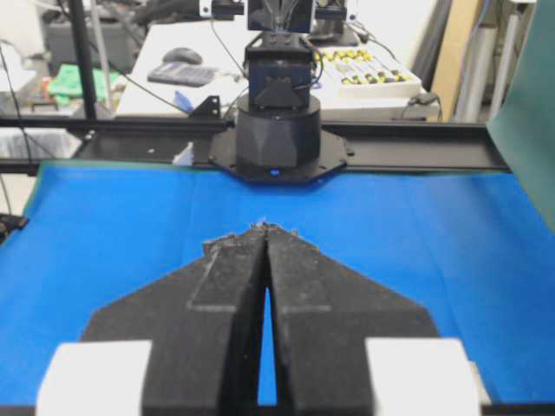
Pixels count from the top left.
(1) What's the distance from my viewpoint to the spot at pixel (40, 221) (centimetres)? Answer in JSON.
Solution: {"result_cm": 70.4}
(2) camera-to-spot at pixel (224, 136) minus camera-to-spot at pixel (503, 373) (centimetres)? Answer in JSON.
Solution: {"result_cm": 40.7}
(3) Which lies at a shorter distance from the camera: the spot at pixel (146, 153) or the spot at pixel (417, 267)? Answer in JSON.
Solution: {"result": "spot at pixel (417, 267)"}
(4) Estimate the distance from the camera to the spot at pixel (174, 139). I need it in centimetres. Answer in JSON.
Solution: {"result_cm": 93.1}
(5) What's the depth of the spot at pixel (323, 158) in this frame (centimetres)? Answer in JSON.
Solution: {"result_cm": 83.5}
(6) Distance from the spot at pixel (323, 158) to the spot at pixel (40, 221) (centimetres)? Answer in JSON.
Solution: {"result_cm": 39.9}
